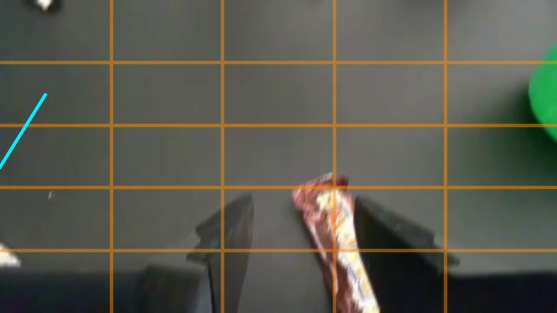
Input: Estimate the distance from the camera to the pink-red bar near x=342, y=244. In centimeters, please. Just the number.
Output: 17.4
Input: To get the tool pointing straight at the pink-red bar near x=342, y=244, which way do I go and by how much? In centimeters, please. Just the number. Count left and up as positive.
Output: -2.7, -5.5
